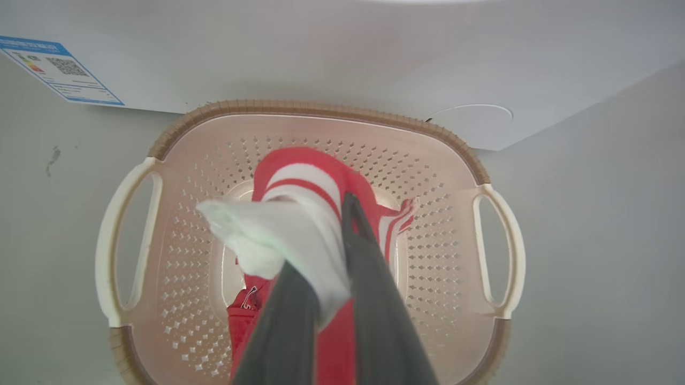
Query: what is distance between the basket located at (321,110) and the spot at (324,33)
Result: 0.063 meters
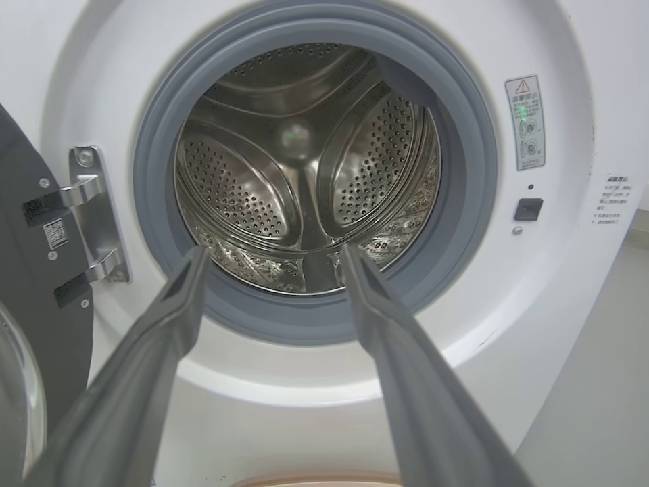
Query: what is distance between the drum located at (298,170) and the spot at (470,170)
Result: 0.416 meters
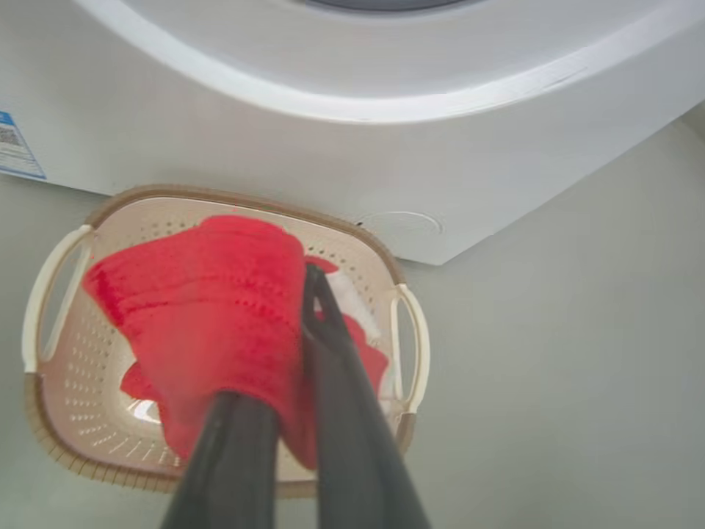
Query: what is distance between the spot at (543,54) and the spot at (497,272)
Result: 0.420 meters
